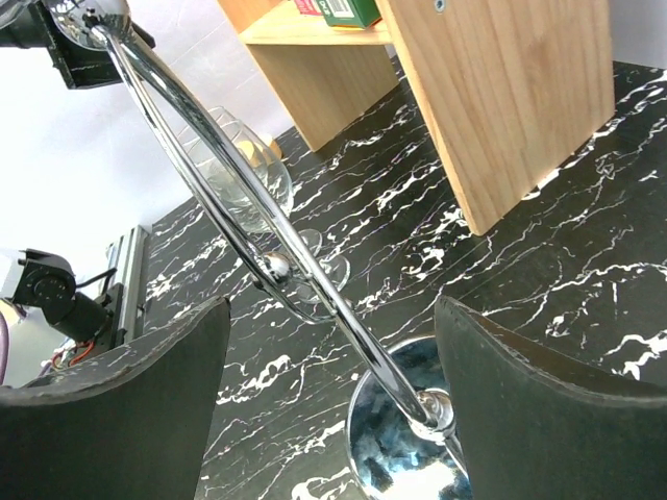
How far into the scene is the spot at [214, 210], counting from the camera?
16.0 centimeters.
In terms of distance to the camera, which is greater: the spot at [318, 182] or the spot at [504, 31]?
The spot at [318, 182].
Depth to the spot at [508, 21], please.
31.0 centimeters.
What distance is the spot at [536, 451] from the camera at?
7.3 centimeters.
Estimate the distance from the camera to the spot at [340, 64].
65.9 centimeters.
Find the real distance, not the image one, between the spot at [536, 451] and the spot at [214, 210].
13.2 centimeters.
Quick one: depth of the spot at [200, 219]?
75.0 centimeters.
